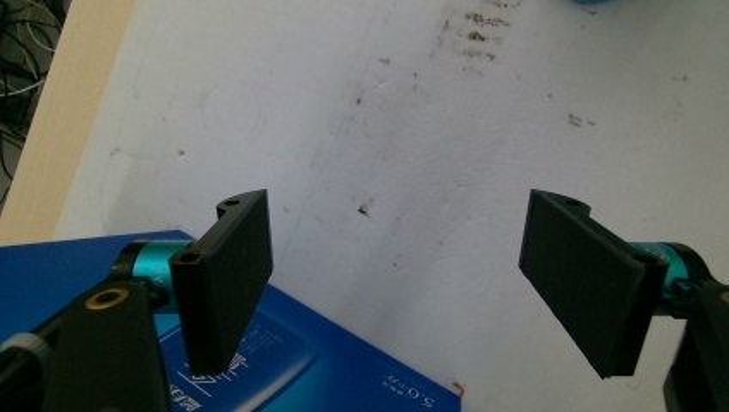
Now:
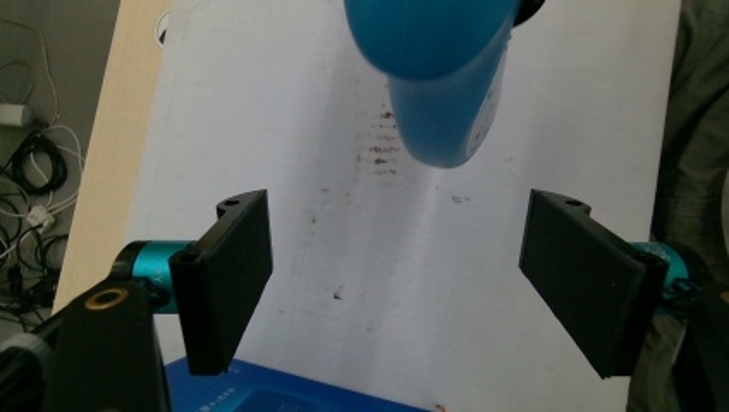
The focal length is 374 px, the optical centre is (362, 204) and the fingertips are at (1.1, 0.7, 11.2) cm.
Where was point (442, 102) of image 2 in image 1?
out of view
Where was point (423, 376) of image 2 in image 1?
[450, 344]
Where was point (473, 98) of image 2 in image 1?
out of view
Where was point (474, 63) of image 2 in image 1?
out of view
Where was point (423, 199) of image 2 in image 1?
[524, 109]
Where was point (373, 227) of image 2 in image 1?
[440, 130]
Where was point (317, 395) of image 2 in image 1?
[305, 327]
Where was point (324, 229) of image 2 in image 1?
[369, 116]
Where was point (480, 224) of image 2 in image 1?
[598, 164]
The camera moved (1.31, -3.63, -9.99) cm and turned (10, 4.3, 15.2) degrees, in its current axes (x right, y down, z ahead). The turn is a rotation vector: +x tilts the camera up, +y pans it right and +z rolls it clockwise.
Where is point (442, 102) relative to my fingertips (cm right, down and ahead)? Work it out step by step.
In image 1: out of view, so can't triangulate
Depth ≈ 11.8 cm
Right of the camera = (x - centre x) * depth / focal length = (442 - 362) * 11.8 / 374 = 2.5 cm
Down from the camera = (y - centre y) * depth / focal length = (102 - 204) * 11.8 / 374 = -3.2 cm
Offset = (right, down, depth) - fingertips = (2.5, -3.2, 11.8) - (1.1, 0.7, 11.2) = (1.4, -3.9, 0.6) cm
Would the fingertips close on that exact spot? no
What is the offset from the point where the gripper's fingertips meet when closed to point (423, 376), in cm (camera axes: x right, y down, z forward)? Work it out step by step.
In image 1: (450, 344)
Lens distortion: small
Without the rotation = (450, 344) rotated by (-10, -4.3, -15.2) degrees = (471, 393)
Shift in x = 471 - 423 = 48 px
Pixels from centre = 471 - 362 = 109 px
Depth = (focal length * move right - pixels from centre * move ahead) / shift = (374 * 1.31 - 109 * (-9.99)) / 48 = (489.94 - (-1088.91)) / 48 = 1578.85 / 48 = 32.9 cm
Right of the camera ≈ 5.4 cm
Down from the camera ≈ 15.3 cm
Offset = (right, down, depth) - fingertips = (5.4, 15.3, 32.9) - (1.1, 0.7, 11.2) = (4.3, 14.6, 21.7) cm
Would the fingertips close on that exact spot? no
